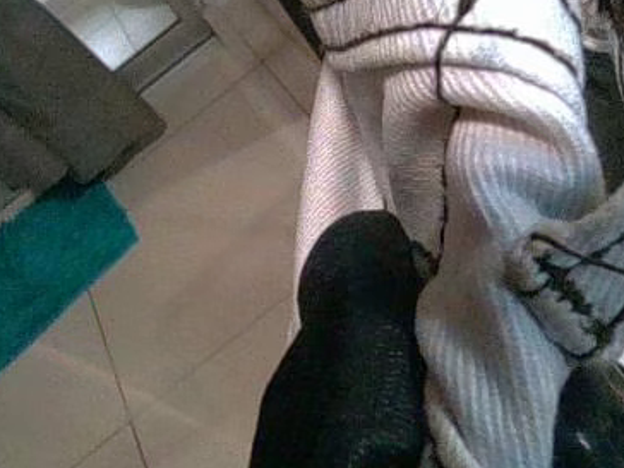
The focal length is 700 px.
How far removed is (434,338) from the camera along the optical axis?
0.062m

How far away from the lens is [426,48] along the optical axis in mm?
62

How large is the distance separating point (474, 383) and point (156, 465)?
1071 millimetres

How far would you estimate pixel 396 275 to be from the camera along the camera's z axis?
0.232 ft

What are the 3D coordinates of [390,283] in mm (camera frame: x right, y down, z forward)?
(8, 5, 70)

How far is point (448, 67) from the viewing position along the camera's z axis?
0.060 meters

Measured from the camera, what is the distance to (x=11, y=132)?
1.244 m

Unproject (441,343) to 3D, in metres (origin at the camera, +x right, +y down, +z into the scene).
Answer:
(0.011, 0.010, 0.061)

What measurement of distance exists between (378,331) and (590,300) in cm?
1.9

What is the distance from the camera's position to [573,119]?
57 millimetres

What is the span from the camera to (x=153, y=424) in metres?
1.091

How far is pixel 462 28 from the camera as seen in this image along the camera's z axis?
60mm

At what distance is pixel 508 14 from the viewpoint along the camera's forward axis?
5.9cm

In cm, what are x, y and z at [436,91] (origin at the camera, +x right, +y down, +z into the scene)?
(1.1, -1.3, 6.2)

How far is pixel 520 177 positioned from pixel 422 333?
0.055ft
